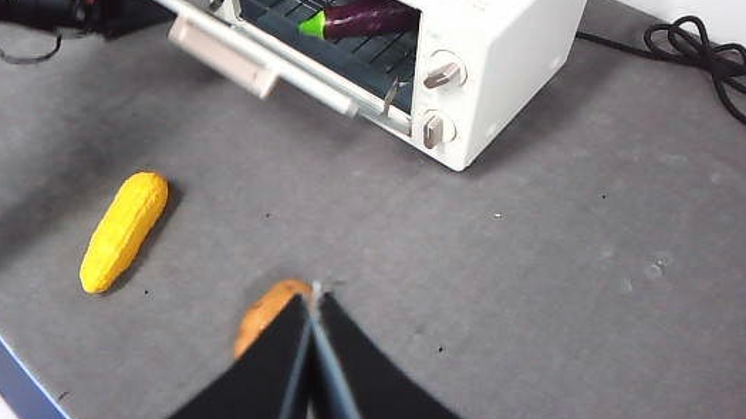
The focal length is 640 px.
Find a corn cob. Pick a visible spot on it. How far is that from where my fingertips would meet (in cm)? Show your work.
Where the fingertips would meet: at (313, 309), depth: about 13.4 cm
Corn cob: at (124, 230), depth: about 60.7 cm
Ahead = object depth - fingertip depth = 60.7 - 13.4 = 47.3 cm
Right of the fingertips: about -17.9 cm
Down from the fingertips: about 1.7 cm
Distance = sqrt(ahead^2 + right^2 + down^2) = sqrt(47.3^2 + (-17.9)^2 + 1.7^2) = 50.6 cm
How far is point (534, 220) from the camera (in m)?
0.63
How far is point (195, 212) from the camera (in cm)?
65.8
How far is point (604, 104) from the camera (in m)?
0.72
